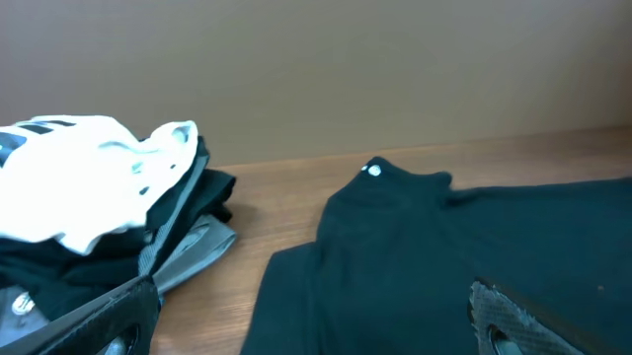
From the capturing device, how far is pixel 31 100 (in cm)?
49.1

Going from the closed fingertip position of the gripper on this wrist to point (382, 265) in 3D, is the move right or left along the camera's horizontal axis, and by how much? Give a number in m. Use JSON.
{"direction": "right", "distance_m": 0.075}

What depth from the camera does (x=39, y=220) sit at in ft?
0.765

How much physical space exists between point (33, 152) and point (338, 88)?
450 millimetres

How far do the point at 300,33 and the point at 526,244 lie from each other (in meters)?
0.458

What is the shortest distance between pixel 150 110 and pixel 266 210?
0.889 feet

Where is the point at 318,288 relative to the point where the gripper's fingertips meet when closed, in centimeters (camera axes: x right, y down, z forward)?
(0.3, 7.8, 22.9)

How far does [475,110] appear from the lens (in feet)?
2.259

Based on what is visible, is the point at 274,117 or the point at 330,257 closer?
the point at 330,257

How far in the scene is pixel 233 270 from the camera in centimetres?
36.1

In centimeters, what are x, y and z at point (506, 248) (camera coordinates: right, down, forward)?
(23.1, 8.6, 38.8)

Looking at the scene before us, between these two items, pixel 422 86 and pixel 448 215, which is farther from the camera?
pixel 422 86

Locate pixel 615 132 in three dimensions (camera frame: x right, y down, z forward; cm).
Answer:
(71.9, -11.0, 76.3)

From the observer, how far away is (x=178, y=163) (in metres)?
0.375

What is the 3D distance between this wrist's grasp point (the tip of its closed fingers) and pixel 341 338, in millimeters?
213

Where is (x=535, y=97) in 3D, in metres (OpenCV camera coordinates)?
(0.489, -0.182, 0.708)

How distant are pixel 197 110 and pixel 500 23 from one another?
1.936 feet

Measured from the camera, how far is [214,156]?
0.601 meters

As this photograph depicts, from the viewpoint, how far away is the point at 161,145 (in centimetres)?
38.4

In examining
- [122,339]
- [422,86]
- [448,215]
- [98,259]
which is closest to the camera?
[122,339]

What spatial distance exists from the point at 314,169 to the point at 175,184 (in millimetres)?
286

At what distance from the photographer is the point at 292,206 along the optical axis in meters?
0.480

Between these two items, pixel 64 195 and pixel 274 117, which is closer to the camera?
pixel 64 195

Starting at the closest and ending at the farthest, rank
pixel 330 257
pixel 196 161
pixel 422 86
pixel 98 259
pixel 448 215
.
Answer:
pixel 98 259 → pixel 330 257 → pixel 196 161 → pixel 448 215 → pixel 422 86

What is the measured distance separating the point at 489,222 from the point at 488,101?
358 mm

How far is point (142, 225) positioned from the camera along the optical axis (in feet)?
0.846

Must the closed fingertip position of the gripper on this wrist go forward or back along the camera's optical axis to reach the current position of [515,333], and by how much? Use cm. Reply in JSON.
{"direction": "back", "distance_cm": 2.1}
